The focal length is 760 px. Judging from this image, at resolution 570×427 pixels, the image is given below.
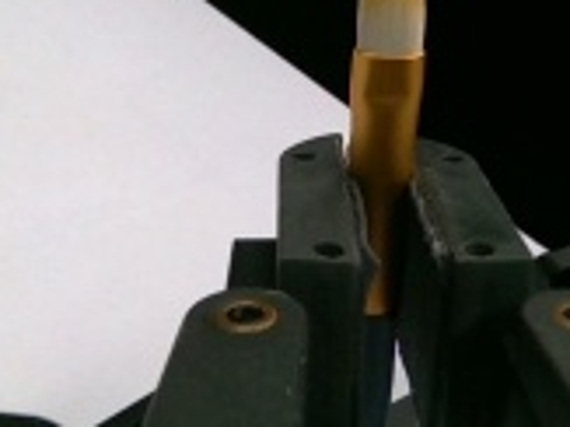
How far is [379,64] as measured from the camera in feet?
0.32

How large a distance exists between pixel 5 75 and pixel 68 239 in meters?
0.12

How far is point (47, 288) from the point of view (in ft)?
0.91

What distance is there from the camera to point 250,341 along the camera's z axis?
70mm

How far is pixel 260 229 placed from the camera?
1.210 ft

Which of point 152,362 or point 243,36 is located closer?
point 152,362

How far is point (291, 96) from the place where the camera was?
0.51 metres

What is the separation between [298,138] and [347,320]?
0.39 metres

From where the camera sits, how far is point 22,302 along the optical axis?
0.27 meters

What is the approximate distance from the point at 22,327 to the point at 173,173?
0.13 m

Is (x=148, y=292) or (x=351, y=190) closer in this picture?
(x=351, y=190)

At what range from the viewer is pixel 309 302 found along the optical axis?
81 mm

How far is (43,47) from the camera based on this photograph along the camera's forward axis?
411 millimetres

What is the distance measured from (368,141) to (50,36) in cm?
36.3

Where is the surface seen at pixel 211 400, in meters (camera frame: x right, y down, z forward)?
(-0.006, 0.015, 0.062)

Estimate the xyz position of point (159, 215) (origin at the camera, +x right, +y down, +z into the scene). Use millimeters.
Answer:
(-55, 1, 342)

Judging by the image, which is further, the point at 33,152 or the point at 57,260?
the point at 33,152

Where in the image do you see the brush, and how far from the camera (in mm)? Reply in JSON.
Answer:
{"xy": [386, 134], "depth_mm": 100}
